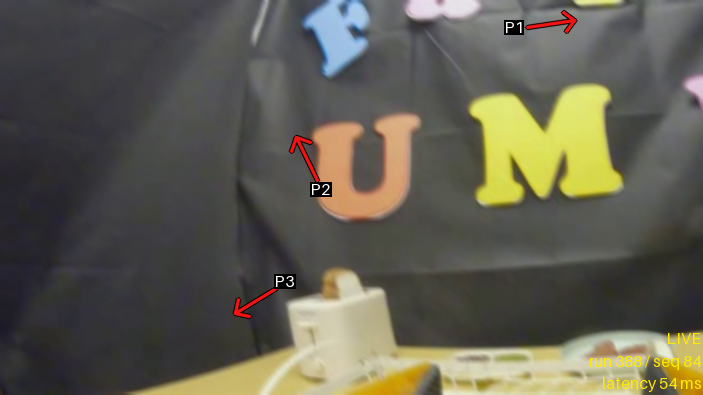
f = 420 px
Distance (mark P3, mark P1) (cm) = 137.9
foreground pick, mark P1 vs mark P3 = mark P1
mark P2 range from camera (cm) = 125.2
